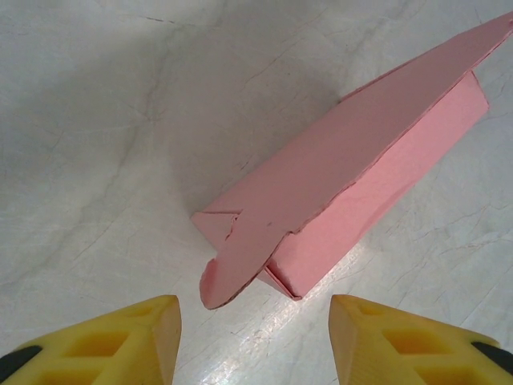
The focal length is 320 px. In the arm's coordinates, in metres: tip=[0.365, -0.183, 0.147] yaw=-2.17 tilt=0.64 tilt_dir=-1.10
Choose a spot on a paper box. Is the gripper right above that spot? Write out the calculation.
Paper box: at (287, 222)
Going straight down, the gripper lands at: (189, 262)
Gap right in the image: about 0.007 m
Gap up in the image: about 0.027 m
Image right, in the arm's axes = (cos(yaw), sin(yaw)) = (cos(-2.17), sin(-2.17)) = (-0.564, -0.826)
Image up, in the arm's axes = (-sin(yaw), cos(yaw)) = (0.826, -0.564)
Move = gap right * image right + gap up * image up = 0.007 * (-0.564, -0.826) + 0.027 * (0.826, -0.564) = (0.018, -0.021) m
Target = tip + move = (0.365, -0.183) + (0.018, -0.021) = (0.383, -0.204) m
Length of the move = sqrt(0.018^2 + (-0.021)^2) = 0.028 m
Lined up (within 0.02 m)? 0.028 >= 0.02, so no
